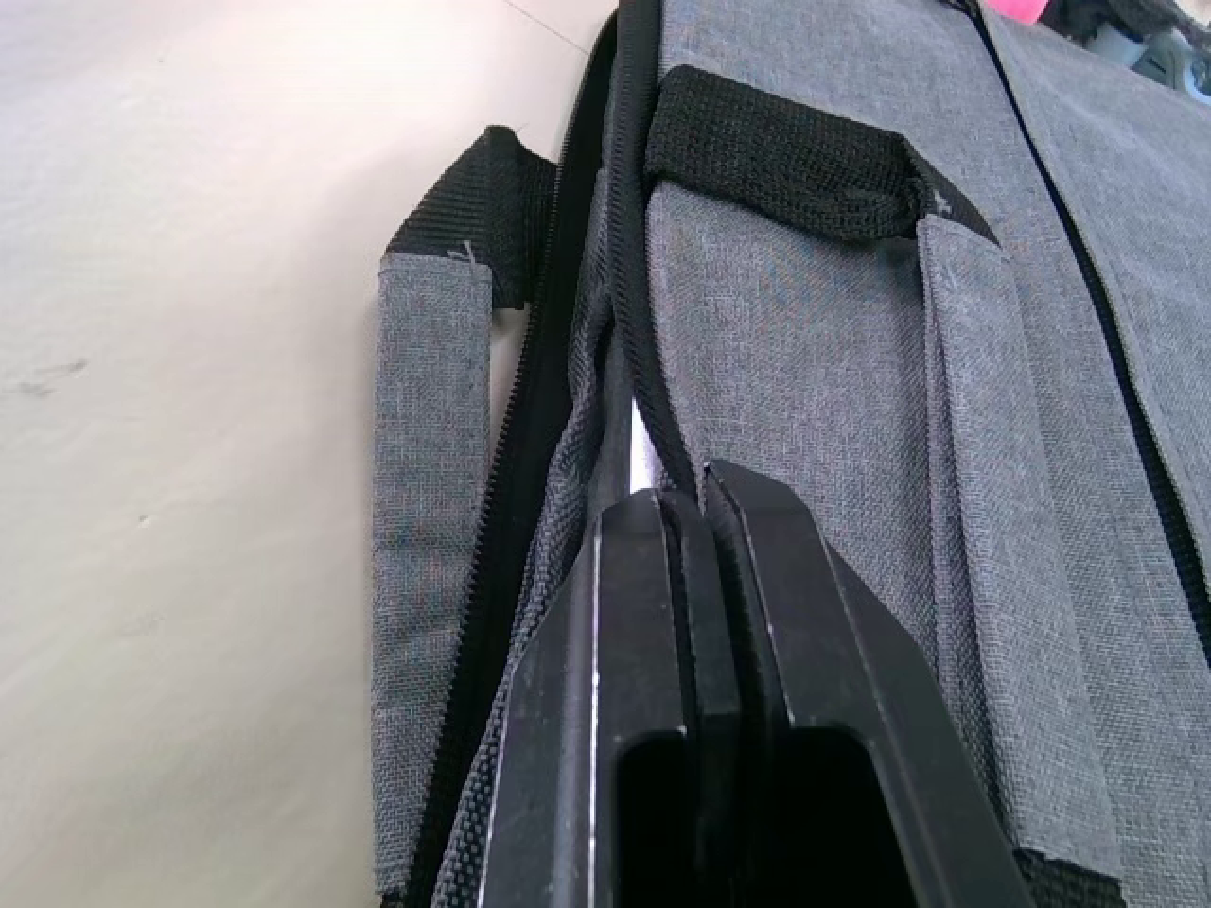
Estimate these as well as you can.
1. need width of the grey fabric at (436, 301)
0.5 inches.
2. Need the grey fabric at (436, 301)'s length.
3.1 inches.
